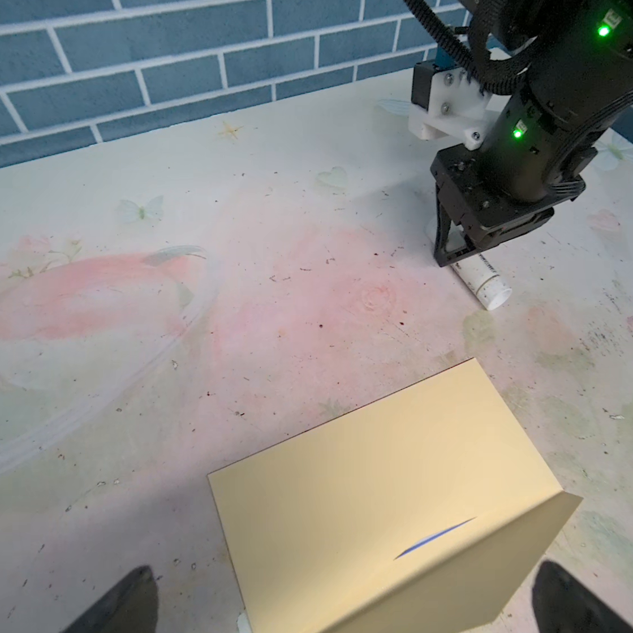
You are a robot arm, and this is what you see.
Prompt: Would pushing the letter @ [434, 538] toward the gripper mean moving it rightward in the camera's view?
Response: no

Prompt: Suppose the robot picks up the envelope @ [372, 489], then the white glue stick @ [482, 284]. Which way does its hand move between the picks, right or left?
Response: right

Prompt: Does hugging the left side of the frame give more or less clearance from the white glue stick @ [482, 284] than hugging the right side?
Response: more

Prompt: Which direction in the camera image, left or right, would you advise sending the gripper so it ends up nearer the letter @ [434, 538]?
Response: right

